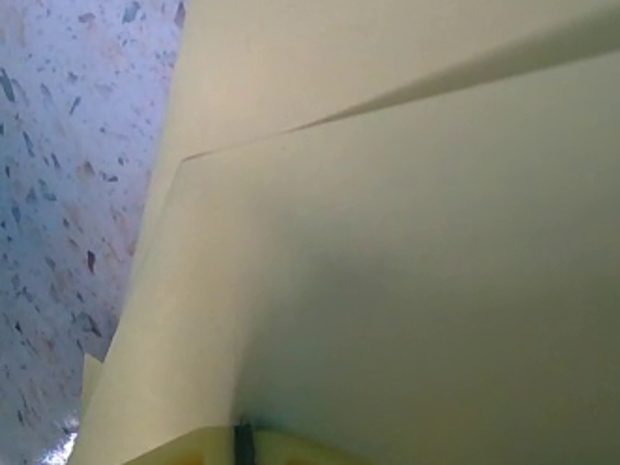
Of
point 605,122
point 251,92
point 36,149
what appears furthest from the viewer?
point 36,149

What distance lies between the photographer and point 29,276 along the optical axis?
120 mm

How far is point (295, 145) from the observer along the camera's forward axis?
0.244 ft

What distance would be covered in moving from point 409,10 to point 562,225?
2.2cm

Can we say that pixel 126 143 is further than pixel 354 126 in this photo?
Yes

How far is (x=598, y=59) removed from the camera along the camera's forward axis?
0.179 feet

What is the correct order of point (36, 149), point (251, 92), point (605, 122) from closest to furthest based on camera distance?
point (605, 122) → point (251, 92) → point (36, 149)

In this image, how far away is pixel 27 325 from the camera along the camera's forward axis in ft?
0.415

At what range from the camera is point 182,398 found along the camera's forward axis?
100 mm

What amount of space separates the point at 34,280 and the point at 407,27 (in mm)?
82

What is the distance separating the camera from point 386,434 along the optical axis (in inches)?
3.11

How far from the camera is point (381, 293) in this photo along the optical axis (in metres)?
0.074

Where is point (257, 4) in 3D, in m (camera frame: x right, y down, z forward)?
(-0.005, -0.023, 0.072)

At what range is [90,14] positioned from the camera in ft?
0.290

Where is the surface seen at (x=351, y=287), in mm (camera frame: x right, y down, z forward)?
(4, 6, 76)

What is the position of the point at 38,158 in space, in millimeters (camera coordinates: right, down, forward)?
(-41, -11, 107)

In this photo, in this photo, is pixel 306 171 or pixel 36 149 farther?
pixel 36 149

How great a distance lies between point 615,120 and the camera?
0.055 meters

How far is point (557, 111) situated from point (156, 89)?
4.7 centimetres
